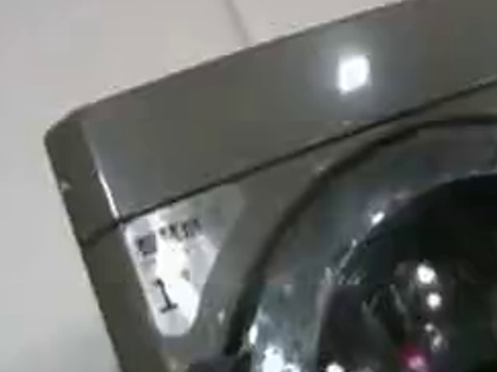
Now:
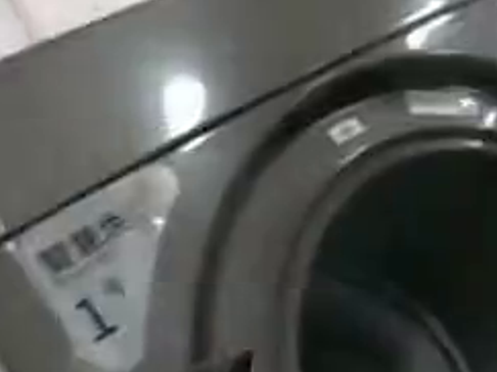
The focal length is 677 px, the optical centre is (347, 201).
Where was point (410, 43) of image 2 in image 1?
[485, 99]
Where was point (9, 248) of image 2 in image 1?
[121, 230]
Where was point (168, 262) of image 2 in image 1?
[226, 262]
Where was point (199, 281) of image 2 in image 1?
[246, 281]
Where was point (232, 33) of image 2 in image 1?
[324, 78]
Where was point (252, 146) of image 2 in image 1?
[313, 179]
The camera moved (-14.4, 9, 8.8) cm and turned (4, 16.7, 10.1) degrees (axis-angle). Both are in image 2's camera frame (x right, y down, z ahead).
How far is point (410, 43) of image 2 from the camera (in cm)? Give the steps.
Match in image 1: (485, 99)
Lens distortion: small
With the camera's turn undone = (485, 99) rotated by (-4, -16.7, -10.1) degrees = (271, 143)
Shift in x = 271 − 410 = -139 px
Pixels from centre = 271 − 347 = -76 px
Depth = (focal length × move right − pixels from centre × move ahead) ÷ shift = (677 × (-14.4) − (-76) × 8.8) ÷ (-139) = (-9748.8 − (-668.8)) ÷ (-139) = -9080 ÷ (-139) = 65.3 cm
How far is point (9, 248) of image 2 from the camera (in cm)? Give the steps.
Match in image 1: (121, 230)
Lens distortion: small
With the camera's turn undone = (121, 230) rotated by (-4, -16.7, -10.1) degrees = (-117, 351)
Shift in x = -117 − 9 = -126 px
Pixels from centre = -117 − 347 = -464 px
Depth = (focal length × move right − pixels from centre × move ahead) ÷ shift = (677 × (-14.4) − (-464) × 8.8) ÷ (-126) = (-9748.8 − (-4083.2)) ÷ (-126) = -5665.6 ÷ (-126) = 45.0 cm
